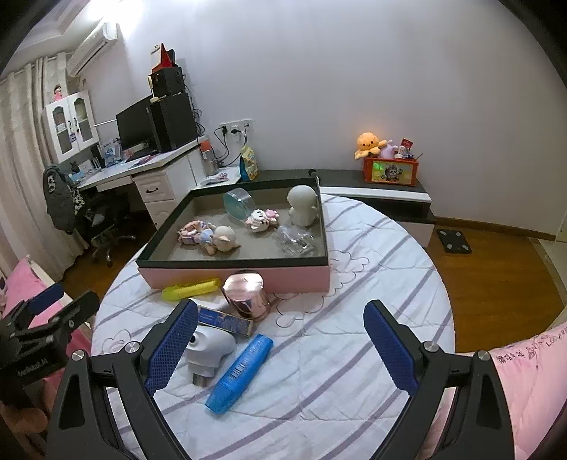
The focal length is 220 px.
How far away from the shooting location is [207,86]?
116.9 centimetres

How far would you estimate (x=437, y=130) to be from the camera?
3.288ft

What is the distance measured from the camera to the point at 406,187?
1.093 m

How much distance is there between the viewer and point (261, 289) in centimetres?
23.0

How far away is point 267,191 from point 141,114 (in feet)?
5.057

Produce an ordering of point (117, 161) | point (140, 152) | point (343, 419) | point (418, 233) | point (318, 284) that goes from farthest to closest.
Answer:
point (117, 161) > point (140, 152) > point (418, 233) > point (318, 284) > point (343, 419)

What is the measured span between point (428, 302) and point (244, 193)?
357mm

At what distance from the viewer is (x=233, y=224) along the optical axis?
41.7 centimetres

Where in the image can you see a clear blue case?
(240, 205)

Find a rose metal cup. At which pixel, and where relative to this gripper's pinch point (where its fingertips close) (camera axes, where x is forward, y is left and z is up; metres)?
[246,294], offset (0.098, 0.035, -0.018)

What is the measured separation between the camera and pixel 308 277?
0.839ft

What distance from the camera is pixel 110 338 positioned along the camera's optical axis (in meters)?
0.229

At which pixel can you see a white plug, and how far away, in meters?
[209,349], 0.183 meters

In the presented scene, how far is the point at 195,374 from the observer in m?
0.196

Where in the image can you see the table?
(354, 318)

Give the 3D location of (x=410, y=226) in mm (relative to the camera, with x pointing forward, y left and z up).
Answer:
(1090, -755, 95)

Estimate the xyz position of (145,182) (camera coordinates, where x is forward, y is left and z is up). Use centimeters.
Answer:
(113.1, 82.0, 37.3)

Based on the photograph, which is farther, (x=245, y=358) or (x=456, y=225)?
(x=456, y=225)

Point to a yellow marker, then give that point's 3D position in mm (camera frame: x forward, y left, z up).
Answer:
(191, 289), at (264, 113, -61)

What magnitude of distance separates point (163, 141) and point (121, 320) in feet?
4.215

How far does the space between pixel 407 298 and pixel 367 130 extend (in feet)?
4.180

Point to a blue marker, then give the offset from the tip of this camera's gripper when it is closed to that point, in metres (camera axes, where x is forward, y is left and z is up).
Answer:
[241, 373], offset (0.057, 0.038, -0.093)

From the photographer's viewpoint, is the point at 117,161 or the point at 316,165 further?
the point at 117,161
